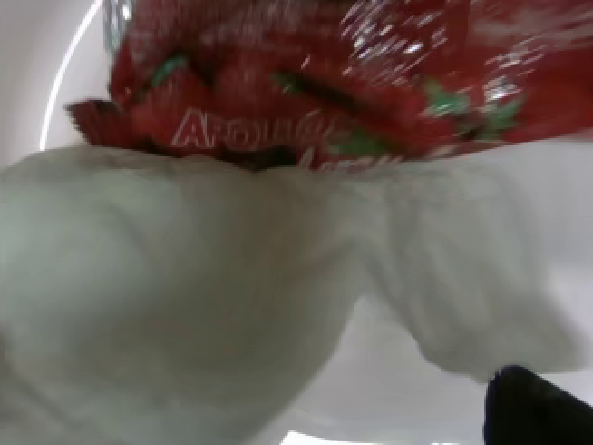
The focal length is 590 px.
which of the red wrapper at (419, 55) and the spot at pixel (31, 57) does the camera see from farther away The spot at pixel (31, 57).
